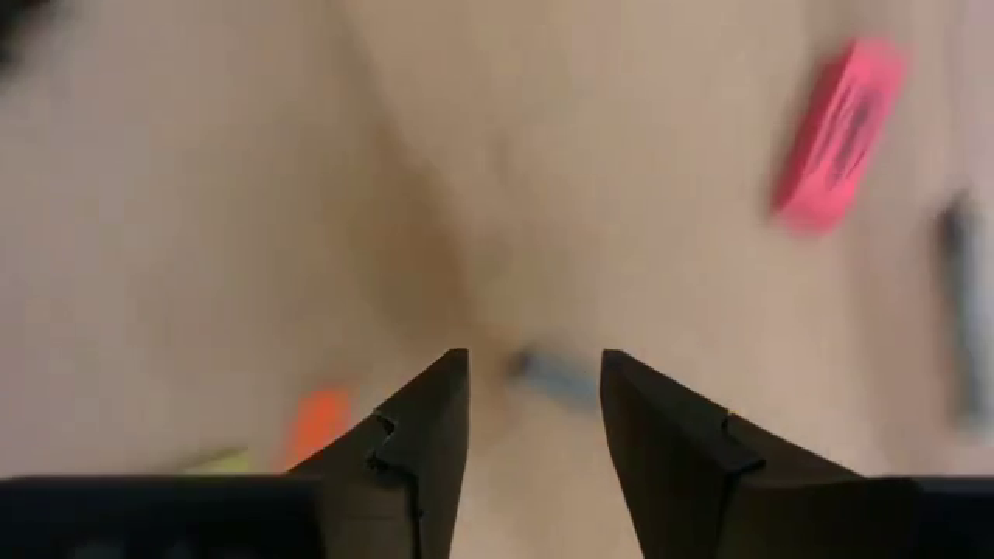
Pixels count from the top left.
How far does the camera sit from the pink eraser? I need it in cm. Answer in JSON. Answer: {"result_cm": 13.2}
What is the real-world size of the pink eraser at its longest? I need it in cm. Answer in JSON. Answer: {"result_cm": 5.5}
